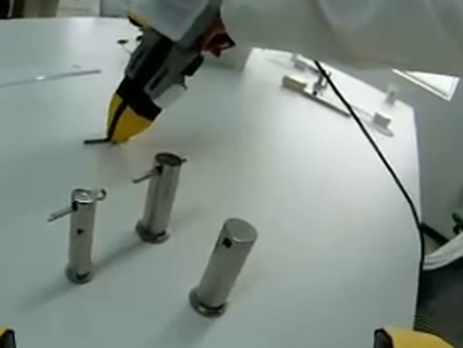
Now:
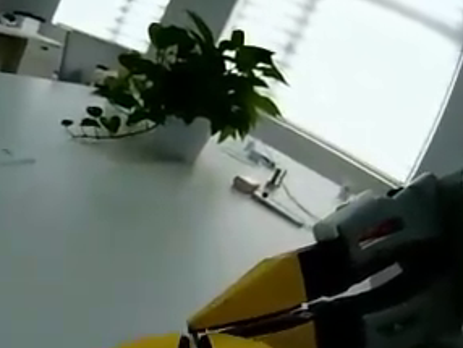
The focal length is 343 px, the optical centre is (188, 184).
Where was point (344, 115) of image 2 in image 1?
hidden
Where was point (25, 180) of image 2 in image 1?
[96, 83]
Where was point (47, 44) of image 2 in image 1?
out of view
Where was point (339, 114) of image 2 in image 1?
hidden
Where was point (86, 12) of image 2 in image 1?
out of view
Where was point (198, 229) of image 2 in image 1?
[255, 111]
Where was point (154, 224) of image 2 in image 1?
[216, 107]
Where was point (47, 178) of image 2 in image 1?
[116, 81]
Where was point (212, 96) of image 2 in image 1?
hidden
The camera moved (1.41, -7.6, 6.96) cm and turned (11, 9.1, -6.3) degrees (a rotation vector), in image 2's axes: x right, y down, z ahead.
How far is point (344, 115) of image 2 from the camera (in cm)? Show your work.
In image 1: hidden, so can't triangulate
Depth by eye ~ 219.2 cm
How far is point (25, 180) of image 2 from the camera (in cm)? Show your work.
In image 1: (96, 83)
Lens distortion: too large to triangulate
Depth by eye ~ 44.3 cm
